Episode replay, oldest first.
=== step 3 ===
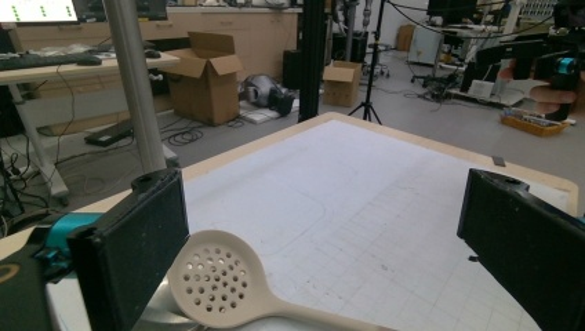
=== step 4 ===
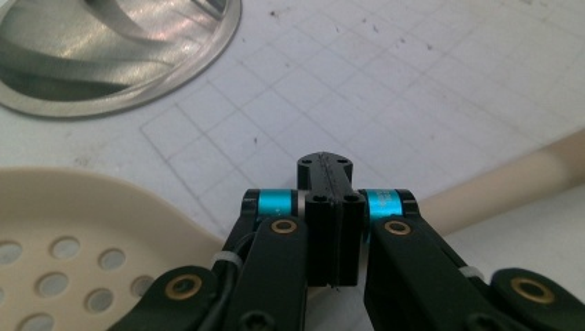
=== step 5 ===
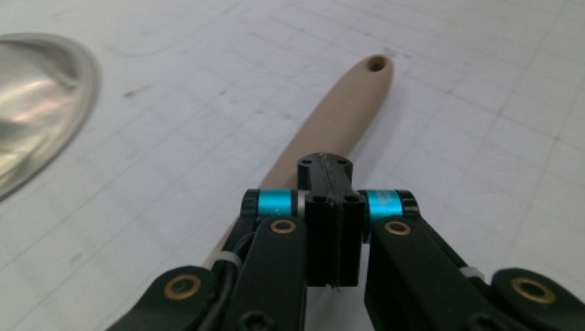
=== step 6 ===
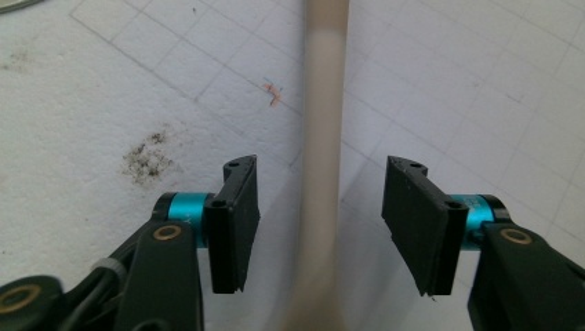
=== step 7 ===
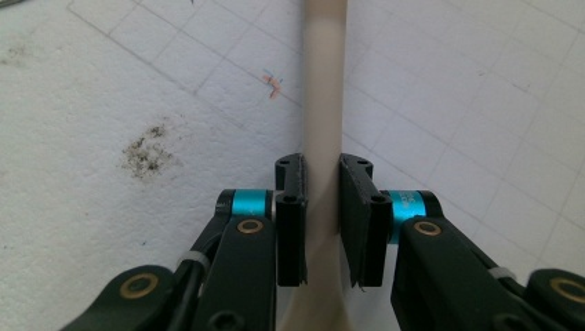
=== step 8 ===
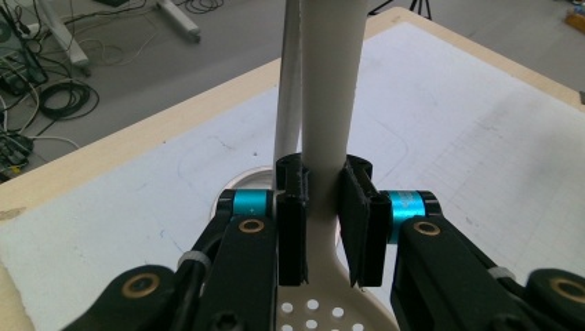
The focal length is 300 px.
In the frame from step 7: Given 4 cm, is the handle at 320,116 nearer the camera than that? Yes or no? No
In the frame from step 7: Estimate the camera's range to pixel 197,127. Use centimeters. Roughly 12 cm
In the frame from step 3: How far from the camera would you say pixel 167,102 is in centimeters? Roughly 264 cm
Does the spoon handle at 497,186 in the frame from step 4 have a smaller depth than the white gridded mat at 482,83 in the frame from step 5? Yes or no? Yes
